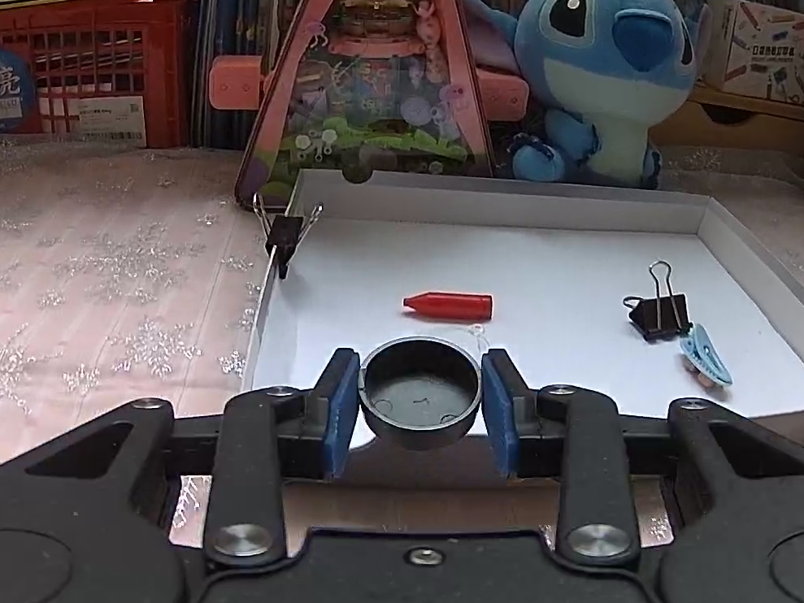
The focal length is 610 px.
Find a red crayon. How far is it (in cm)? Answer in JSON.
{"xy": [449, 305], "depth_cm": 31.0}
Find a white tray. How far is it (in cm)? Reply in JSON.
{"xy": [766, 283], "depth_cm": 34.7}
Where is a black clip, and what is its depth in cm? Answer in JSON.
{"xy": [661, 311], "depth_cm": 31.8}
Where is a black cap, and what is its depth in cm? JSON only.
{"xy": [421, 392], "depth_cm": 15.8}
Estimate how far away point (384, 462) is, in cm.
20.1
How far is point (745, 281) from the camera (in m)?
0.370
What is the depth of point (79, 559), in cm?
5.0
